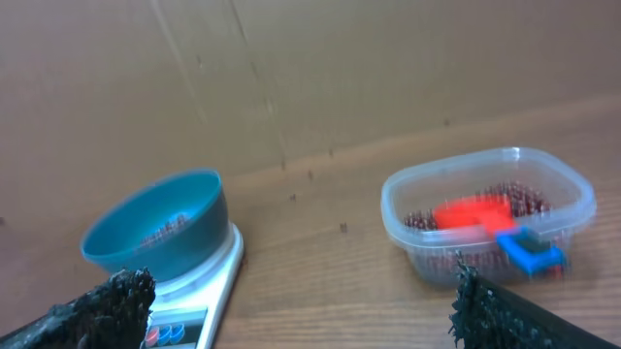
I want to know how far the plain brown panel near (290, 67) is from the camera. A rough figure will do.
56cm
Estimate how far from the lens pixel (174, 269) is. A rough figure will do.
33cm
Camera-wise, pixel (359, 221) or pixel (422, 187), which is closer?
pixel (422, 187)
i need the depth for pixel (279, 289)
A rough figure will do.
34cm
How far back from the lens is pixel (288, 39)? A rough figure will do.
54cm
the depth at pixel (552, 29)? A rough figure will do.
49cm
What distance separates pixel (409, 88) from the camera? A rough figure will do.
56cm
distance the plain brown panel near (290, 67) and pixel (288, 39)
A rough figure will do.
5cm
